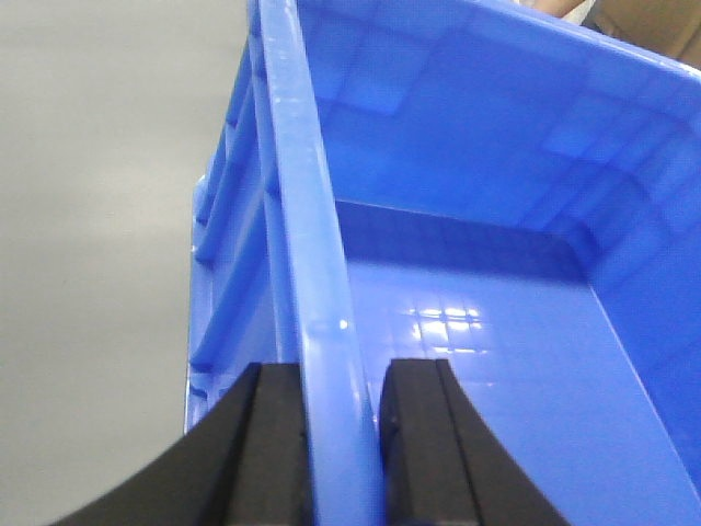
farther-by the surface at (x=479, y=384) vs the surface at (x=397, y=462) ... 10.9 in
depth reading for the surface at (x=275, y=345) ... 6.0 in
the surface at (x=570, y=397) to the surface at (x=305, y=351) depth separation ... 10.2 in
